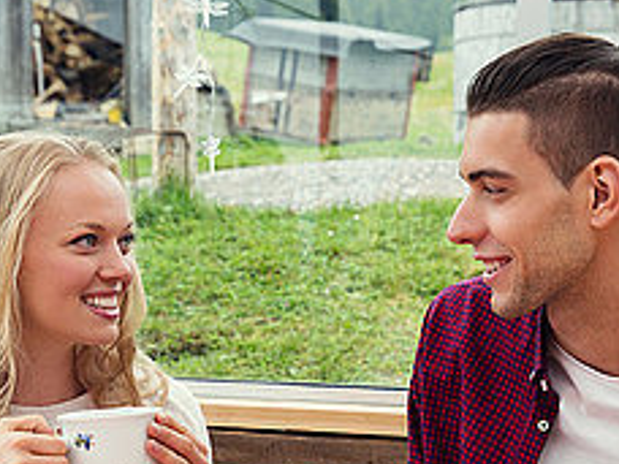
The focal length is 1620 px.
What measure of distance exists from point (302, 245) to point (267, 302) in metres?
0.13

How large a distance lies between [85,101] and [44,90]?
8 cm

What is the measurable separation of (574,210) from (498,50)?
1178mm

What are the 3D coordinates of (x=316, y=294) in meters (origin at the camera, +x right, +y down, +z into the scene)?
(0.01, 0.12, 3.00)

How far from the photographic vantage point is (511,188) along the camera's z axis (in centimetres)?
174

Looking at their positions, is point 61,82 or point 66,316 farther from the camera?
point 61,82

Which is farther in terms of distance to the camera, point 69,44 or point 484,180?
point 69,44

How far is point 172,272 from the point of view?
3099mm

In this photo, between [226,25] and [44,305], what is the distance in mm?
1237

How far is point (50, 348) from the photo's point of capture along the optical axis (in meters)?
1.98

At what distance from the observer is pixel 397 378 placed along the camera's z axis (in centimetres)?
293

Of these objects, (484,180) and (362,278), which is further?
(362,278)

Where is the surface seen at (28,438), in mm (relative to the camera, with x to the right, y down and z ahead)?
(-271, 199, 1555)

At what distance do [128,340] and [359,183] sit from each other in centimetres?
108

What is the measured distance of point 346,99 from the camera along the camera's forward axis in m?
3.02

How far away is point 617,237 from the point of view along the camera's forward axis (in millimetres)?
1765

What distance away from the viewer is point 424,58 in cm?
297

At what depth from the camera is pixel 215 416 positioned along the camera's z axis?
2.71 m

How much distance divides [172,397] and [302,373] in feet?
3.11

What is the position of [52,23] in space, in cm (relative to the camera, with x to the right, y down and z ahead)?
(-49, -40, 313)

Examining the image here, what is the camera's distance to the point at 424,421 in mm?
1887
